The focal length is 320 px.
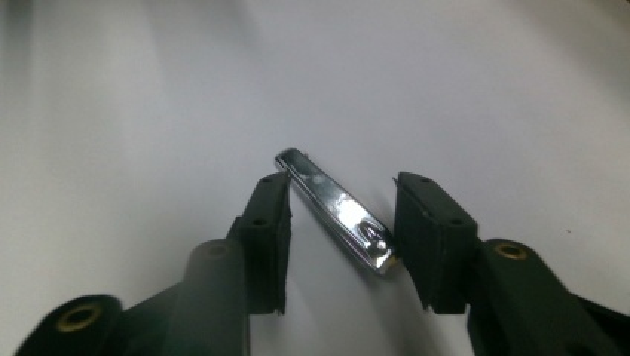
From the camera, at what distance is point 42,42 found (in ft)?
0.525

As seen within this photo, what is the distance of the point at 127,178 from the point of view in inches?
4.79

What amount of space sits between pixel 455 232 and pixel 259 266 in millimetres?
42

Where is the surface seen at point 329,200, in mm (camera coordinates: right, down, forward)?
(5, 8, 110)

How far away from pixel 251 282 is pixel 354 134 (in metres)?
0.080

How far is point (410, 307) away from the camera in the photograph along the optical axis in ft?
0.328

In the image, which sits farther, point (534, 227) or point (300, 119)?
point (300, 119)

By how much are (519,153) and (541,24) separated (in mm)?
93

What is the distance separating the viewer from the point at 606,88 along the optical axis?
0.486 ft

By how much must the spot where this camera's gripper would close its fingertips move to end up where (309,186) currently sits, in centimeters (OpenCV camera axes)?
(-1.0, -0.4, 0.1)

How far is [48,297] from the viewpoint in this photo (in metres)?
0.100

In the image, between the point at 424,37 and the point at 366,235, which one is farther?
the point at 424,37

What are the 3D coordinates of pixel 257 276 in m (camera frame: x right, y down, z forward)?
(-0.012, 0.022, 0.071)

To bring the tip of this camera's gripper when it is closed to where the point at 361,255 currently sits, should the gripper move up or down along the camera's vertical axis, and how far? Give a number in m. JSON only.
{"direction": "down", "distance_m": 0.019}

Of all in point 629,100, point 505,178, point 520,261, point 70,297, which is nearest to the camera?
point 520,261

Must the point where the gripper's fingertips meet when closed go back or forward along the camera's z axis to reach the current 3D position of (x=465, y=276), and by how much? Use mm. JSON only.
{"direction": "back", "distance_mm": 42}

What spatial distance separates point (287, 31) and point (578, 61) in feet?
0.476

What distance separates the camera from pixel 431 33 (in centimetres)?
16.7

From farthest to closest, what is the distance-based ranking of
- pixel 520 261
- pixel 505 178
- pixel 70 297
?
pixel 505 178, pixel 70 297, pixel 520 261

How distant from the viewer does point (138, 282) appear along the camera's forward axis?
0.103 metres

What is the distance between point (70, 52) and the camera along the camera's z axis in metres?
0.156

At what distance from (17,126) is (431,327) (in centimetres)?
17.6

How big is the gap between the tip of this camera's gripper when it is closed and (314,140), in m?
0.031

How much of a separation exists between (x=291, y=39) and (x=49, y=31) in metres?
0.124

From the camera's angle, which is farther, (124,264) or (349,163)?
(349,163)

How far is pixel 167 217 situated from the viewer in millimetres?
114

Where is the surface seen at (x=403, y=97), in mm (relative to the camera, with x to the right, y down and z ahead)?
(40, -36, 144)
